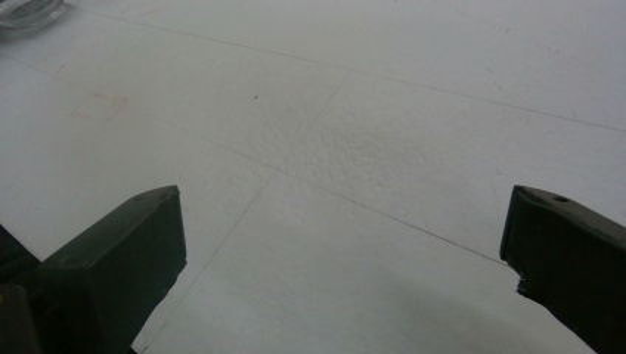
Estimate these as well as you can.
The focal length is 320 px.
- Depth to the spot at (201, 34), please. (in centimetres)
- Looks like 28.9cm.
- For this image, determine the depth of the spot at (31, 179). (in centimetres)
- 21.9cm or so.
- Range to the spot at (55, 170) in centimetres?
- The spot at (55, 170) sits about 22.0cm away.
- Is it the spot at (541, 242) or the spot at (16, 245) that's farther from the camera?
- The spot at (16, 245) is more distant.
- Say the depth of the spot at (461, 269). (in centimetres)
- 14.0cm.
